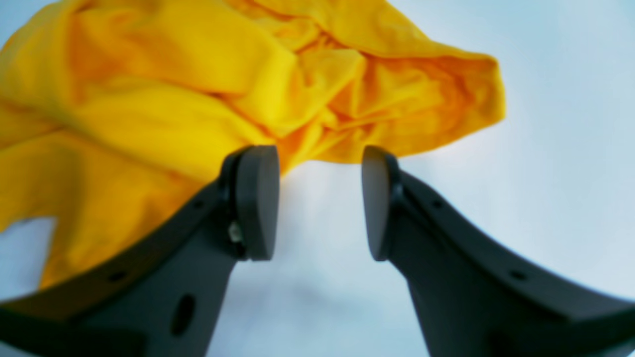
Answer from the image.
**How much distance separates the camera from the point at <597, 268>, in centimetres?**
18.1 centimetres

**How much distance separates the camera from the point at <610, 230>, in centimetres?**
18.8 centimetres

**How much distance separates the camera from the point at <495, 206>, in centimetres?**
19.7 centimetres

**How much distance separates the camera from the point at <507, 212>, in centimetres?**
19.5 centimetres

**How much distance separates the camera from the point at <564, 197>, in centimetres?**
19.7 centimetres

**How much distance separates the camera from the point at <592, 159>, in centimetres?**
20.3 centimetres

